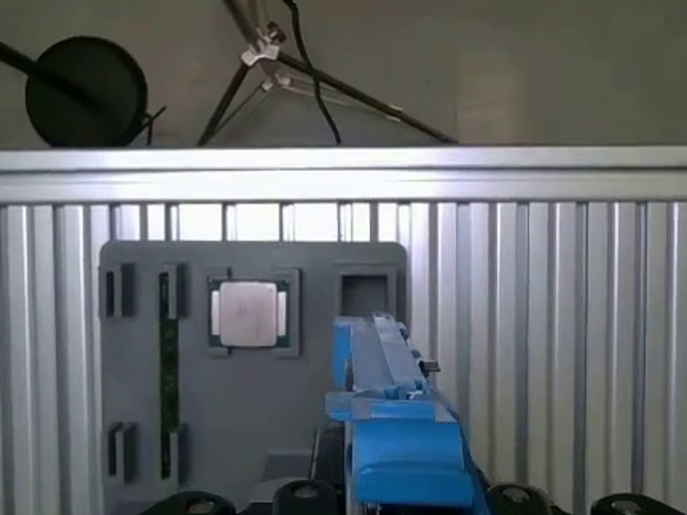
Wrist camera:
By my estimate, the surface at <286, 69> is 110 cm from the camera.
As for the surface at <601, 295> and the surface at <292, 137>, the farther away is the surface at <292, 137>.
Between the surface at <657, 50> and the surface at <72, 507>, the one that lies farther from the camera is the surface at <657, 50>.
The segment joining the surface at <83, 405> and the surface at <292, 137> has a length of 83 cm.
The depth at the surface at <496, 278> is 43 cm.
The surface at <83, 405> appears at a camera distance of 42 cm.
